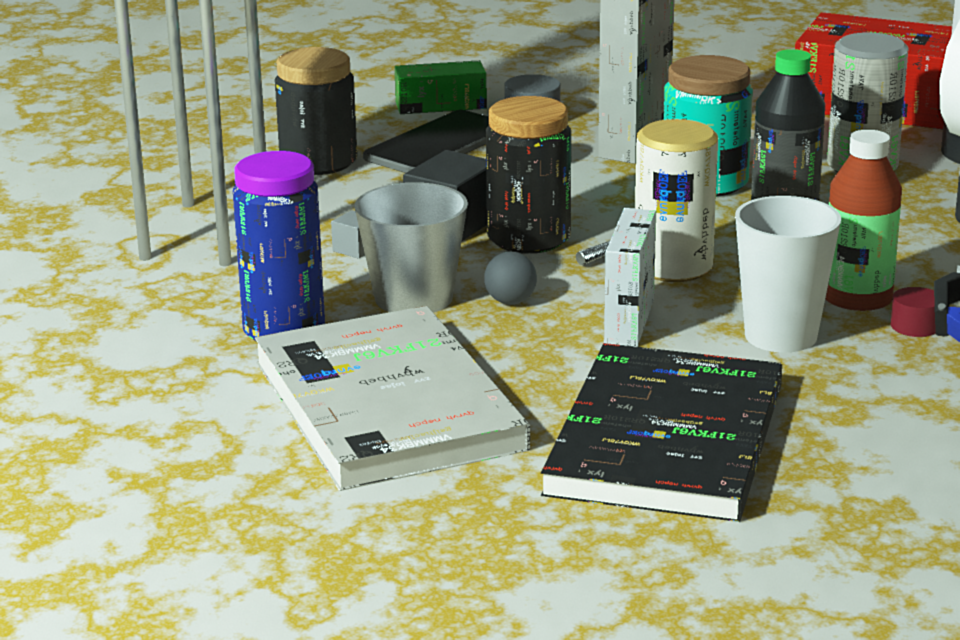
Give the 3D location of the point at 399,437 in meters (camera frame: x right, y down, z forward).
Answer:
(-0.056, 0.082, 1.403)

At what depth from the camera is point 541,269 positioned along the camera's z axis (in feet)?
5.582

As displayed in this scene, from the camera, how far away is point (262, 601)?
1264 millimetres

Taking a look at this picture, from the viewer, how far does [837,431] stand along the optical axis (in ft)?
4.749

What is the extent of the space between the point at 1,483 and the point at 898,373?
2.178ft

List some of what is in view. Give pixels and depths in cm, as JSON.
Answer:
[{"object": "ball", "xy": [510, 278], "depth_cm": 161.5}, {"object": "can", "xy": [867, 92], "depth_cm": 183.0}]

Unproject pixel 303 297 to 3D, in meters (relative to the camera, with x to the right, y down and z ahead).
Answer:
(-0.136, -0.017, 1.560)

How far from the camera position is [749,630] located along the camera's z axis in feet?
4.033

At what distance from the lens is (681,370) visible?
1494 millimetres

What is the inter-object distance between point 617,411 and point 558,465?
3.43 inches

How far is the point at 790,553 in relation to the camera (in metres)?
1.305

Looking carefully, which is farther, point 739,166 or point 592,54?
point 592,54

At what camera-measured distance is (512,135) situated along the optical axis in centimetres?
168.2

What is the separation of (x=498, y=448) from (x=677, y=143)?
1.121ft

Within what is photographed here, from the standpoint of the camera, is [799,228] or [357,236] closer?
[799,228]

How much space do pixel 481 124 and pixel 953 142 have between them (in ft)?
1.487

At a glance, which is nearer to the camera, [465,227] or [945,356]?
[945,356]

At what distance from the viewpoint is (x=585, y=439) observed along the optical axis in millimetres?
1404
